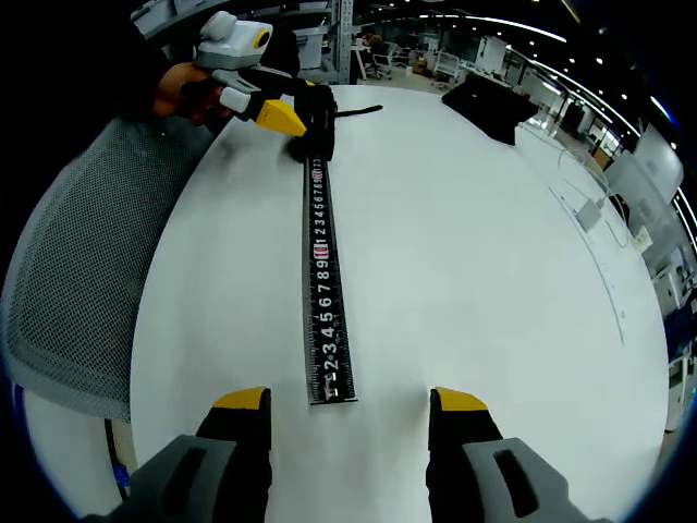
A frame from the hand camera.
(1) depth of the surface at (293, 141)
Report lengths in cm. Roughly is fine. Just the number.
Solution: 27
(2) depth of the surface at (270, 162)
Report lengths in cm. Roughly is fine. Just the number.
Solution: 24
(3) depth of the surface at (522, 136)
Report lengths in cm. Roughly is fine. Just the number.
Solution: 37
(4) depth of the surface at (439, 351)
Report lengths in cm. Roughly is fine. Just the number.
Solution: 15
(5) depth of the surface at (358, 220)
Report lengths in cm. Roughly is fine. Just the number.
Solution: 20
(6) depth of the surface at (313, 265)
Report lengths in cm. Roughly is fine. Just the number.
Solution: 16
(7) Guess how far the surface at (474, 403) is from the lens. Report lengths in cm. Roughly is fine. Just the number.
Solution: 8
(8) How far do you reckon the surface at (313, 265) is from the surface at (439, 351)? Report lengths in cm. Roughly is fine. Just the number.
Solution: 11
